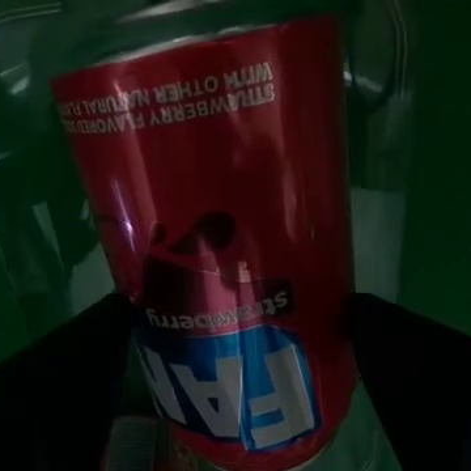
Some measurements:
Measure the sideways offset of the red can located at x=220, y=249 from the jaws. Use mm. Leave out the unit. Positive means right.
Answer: -5
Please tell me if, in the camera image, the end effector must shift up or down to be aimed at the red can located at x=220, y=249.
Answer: up
